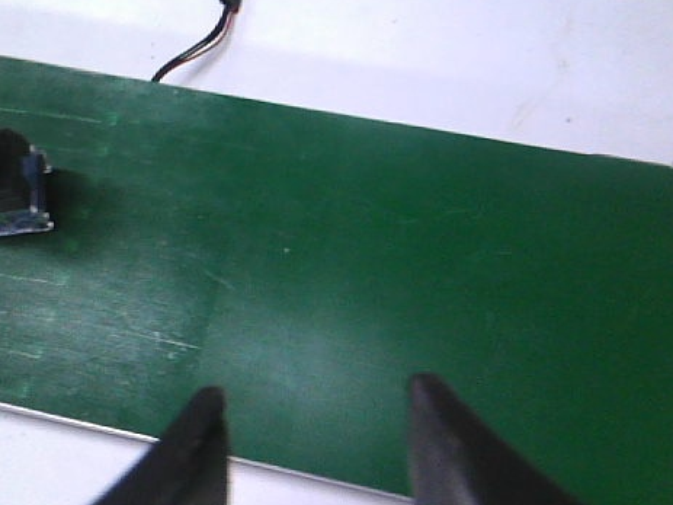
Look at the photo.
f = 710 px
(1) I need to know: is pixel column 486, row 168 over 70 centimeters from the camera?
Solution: no
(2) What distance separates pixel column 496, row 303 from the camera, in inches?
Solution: 11.0 inches
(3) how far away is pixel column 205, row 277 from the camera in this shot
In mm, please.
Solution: 283 millimeters
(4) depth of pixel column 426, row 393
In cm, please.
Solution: 10.6 centimeters
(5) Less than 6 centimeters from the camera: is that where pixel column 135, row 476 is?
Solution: no
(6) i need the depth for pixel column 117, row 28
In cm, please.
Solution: 39.9 centimeters
